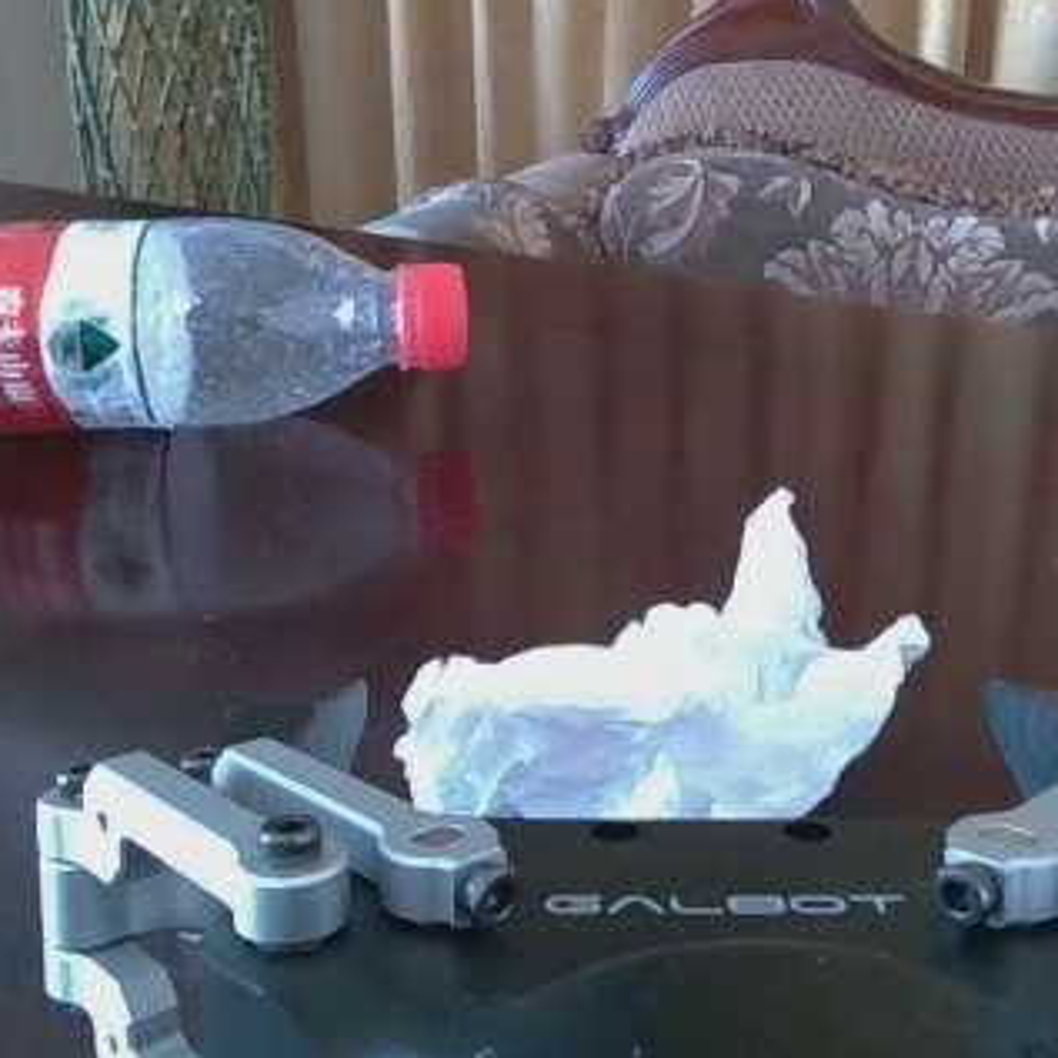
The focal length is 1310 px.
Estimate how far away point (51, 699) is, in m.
0.265
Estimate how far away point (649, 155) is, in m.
1.548
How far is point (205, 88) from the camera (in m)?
1.979
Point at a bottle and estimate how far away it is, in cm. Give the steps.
Position in the image: (101, 322)
Opposite edges: (85, 222), (91, 428)
Span in pixels = √((91 - 85)² + (428 - 222)²) = 206 px
Actual span ≈ 5.9 cm
Depth = focal length × actual span / span in pixels = 1310 × 5.9 / 206 = 37.5 cm
